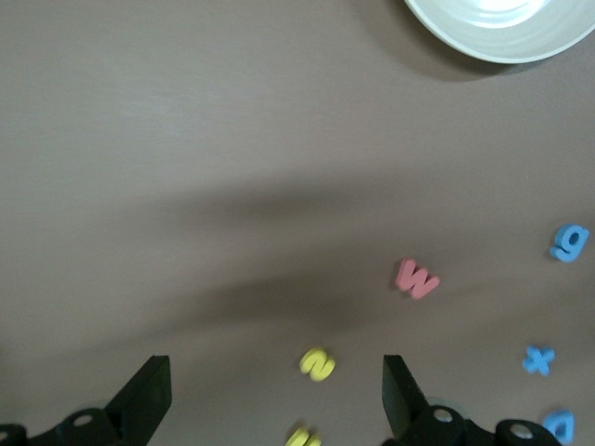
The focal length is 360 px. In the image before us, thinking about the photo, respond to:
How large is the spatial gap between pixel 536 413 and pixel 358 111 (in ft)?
1.15

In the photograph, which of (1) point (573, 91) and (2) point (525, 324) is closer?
(1) point (573, 91)

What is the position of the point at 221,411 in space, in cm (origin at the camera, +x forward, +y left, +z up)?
(29.5, 6.5, -15.2)

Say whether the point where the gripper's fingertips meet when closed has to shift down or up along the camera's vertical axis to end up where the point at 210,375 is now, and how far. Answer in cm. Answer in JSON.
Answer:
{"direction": "down", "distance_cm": 5.7}

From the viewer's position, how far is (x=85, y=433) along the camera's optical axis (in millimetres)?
98

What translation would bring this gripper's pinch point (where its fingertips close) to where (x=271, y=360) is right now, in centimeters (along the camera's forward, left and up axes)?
(13.0, 1.4, -4.8)

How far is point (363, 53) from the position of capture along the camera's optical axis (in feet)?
0.85

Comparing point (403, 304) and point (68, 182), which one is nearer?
point (68, 182)

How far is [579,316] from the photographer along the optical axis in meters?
0.34

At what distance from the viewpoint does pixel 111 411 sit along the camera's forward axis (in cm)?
11.3

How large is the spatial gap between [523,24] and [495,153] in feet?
0.31

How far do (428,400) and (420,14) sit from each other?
1.038 ft

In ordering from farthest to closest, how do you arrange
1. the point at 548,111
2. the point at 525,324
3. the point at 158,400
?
1. the point at 525,324
2. the point at 548,111
3. the point at 158,400

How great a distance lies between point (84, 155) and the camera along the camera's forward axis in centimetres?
24.1

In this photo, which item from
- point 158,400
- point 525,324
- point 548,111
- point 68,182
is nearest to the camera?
point 158,400

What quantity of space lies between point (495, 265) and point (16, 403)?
1.300 feet

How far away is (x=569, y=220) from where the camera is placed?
31.9cm

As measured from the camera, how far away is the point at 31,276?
250mm

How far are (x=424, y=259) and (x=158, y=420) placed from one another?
0.761ft

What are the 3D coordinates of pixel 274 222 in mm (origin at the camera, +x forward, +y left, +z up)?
(273, 19, 3)

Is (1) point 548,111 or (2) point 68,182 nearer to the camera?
(2) point 68,182

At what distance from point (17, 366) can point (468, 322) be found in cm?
36.2

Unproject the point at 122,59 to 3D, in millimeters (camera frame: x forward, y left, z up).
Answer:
(234, 117, 110)

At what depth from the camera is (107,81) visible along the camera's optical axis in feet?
0.77

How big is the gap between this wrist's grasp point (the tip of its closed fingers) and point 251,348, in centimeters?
13.3

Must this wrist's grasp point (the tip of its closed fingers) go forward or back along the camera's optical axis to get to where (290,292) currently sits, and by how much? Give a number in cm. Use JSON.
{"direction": "forward", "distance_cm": 12.2}

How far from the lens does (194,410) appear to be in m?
0.29
